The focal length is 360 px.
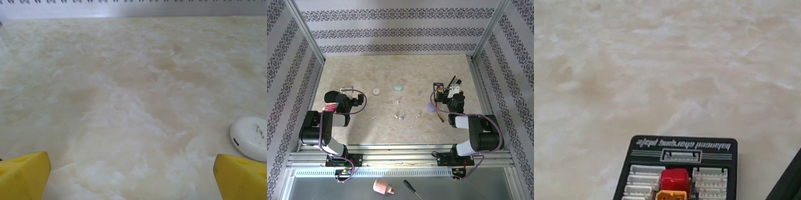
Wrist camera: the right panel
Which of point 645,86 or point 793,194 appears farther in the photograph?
point 645,86

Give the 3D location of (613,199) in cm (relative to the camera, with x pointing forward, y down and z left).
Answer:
(20.4, 5.5, 2.9)

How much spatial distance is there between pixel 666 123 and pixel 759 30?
14.8cm

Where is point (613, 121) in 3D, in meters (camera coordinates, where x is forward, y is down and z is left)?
(0.274, 0.016, 0.038)

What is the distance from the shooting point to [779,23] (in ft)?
1.162

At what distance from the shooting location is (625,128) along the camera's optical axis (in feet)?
0.878

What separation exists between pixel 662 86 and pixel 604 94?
4.6 centimetres

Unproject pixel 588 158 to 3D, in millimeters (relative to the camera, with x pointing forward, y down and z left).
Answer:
(250, 39, 51)

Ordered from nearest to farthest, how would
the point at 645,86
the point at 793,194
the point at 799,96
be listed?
the point at 793,194 < the point at 799,96 < the point at 645,86

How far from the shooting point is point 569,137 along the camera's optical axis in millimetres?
267

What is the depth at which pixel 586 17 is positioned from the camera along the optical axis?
39.4 cm

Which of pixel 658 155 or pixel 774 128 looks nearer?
pixel 658 155

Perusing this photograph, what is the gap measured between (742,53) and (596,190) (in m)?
0.174

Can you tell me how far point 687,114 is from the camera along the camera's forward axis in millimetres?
271

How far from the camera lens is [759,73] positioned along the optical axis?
0.978 ft

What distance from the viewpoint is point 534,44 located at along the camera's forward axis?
1.193 feet

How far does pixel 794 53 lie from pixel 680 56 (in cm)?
10.3

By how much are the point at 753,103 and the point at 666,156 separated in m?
0.091

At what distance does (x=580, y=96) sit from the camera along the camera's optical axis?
29.9 centimetres

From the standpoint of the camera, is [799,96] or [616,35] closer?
[799,96]

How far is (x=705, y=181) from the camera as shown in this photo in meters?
0.201

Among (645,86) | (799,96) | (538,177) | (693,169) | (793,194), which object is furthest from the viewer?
(645,86)

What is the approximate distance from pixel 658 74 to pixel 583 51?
0.080m
